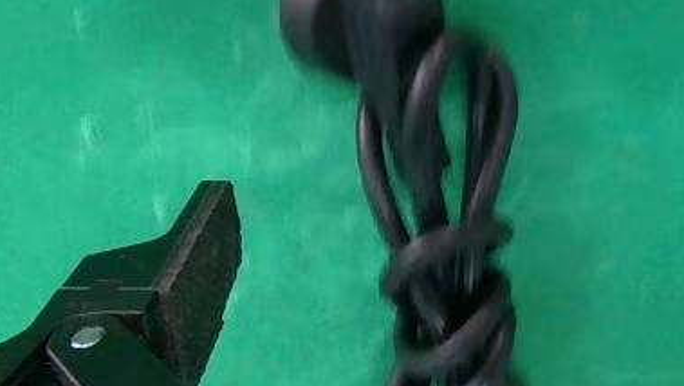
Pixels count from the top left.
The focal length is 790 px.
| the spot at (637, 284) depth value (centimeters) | 22.5 |
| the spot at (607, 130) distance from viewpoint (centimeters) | 21.1 |
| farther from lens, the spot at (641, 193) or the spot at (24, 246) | spot at (24, 246) |
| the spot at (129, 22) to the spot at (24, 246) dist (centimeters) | 7.7 |
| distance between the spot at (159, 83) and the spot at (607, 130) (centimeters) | 12.6 |
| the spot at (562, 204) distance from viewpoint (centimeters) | 22.0 |
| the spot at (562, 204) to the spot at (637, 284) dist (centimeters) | 3.4 |
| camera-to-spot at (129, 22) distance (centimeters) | 22.3 |
